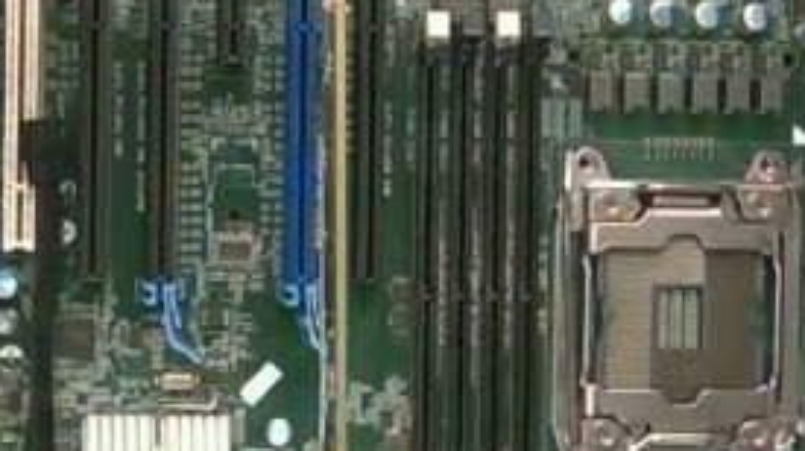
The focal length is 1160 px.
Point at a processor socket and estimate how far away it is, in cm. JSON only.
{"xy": [674, 323], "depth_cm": 35.0}
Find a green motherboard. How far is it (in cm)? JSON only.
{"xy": [663, 7], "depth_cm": 34.4}
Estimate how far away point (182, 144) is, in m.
0.349
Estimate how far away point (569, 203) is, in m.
0.349
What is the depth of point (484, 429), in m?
0.347
